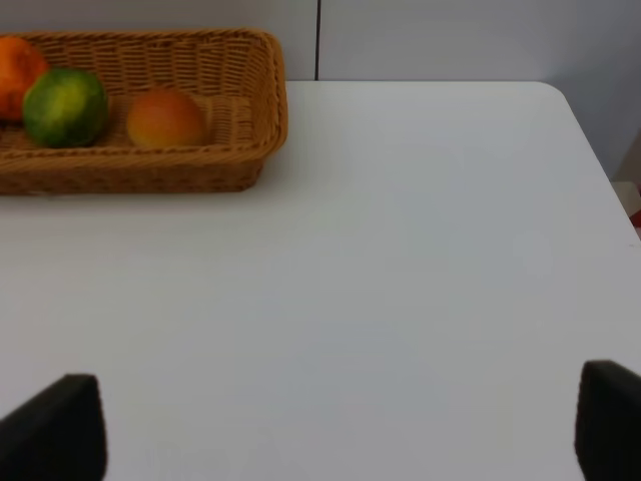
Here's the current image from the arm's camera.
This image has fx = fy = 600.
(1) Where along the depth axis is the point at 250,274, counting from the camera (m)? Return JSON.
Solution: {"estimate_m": 0.477}
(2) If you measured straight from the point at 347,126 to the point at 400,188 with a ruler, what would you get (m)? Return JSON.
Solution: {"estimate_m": 0.102}
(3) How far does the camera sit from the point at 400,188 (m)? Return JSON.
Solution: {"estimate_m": 0.544}
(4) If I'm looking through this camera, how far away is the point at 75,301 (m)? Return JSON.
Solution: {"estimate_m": 0.458}
